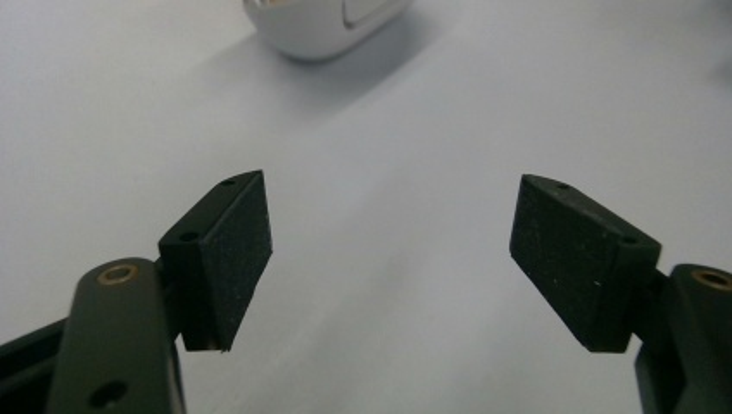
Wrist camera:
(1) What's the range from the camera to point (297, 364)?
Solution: approximately 0.162 metres
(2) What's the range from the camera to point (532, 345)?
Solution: approximately 0.170 metres
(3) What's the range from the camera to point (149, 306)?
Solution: approximately 0.064 metres
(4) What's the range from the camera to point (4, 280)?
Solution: approximately 0.173 metres
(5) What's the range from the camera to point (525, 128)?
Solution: approximately 0.227 metres
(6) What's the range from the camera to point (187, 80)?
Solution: approximately 0.236 metres
